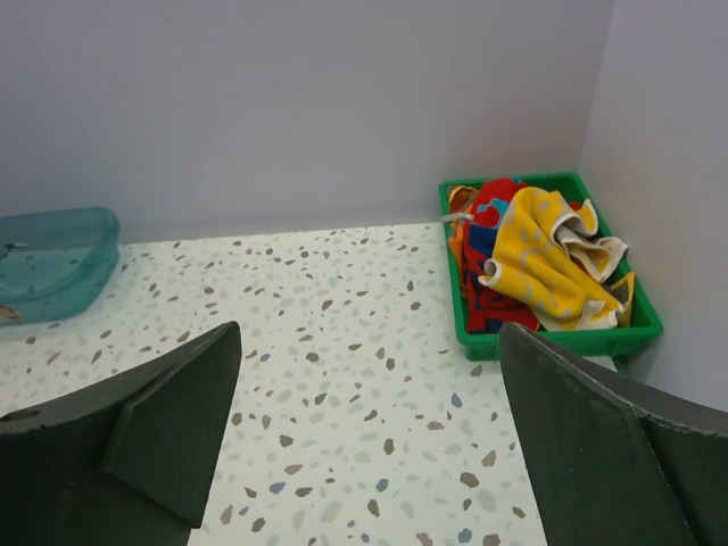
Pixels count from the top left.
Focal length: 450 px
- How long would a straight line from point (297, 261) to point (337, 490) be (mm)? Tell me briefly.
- The distance of point (297, 261) from point (337, 490) is about 415 millimeters.
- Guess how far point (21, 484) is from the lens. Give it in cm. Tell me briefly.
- From the viewpoint of this photo, point (21, 484) is 5.7 centimeters away.
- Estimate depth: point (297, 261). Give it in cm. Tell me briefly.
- From where the picture was taken, point (297, 261) is about 80.0 centimeters away.
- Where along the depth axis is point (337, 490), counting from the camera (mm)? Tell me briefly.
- From the viewpoint of this photo, point (337, 490) is 500 millimeters away.
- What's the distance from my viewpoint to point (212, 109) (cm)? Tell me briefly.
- Point (212, 109) is at a depth of 74.6 centimeters.
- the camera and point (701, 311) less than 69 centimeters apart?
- Yep.
